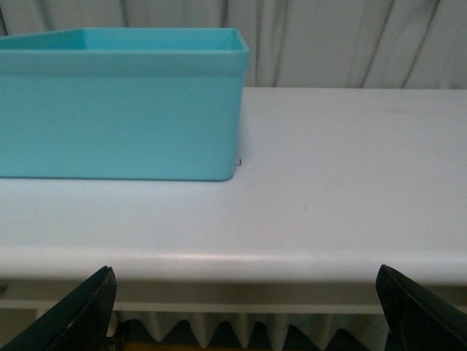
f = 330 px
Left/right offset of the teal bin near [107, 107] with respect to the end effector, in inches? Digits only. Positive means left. 3.8
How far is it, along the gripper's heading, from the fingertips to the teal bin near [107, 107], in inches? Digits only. 7.7
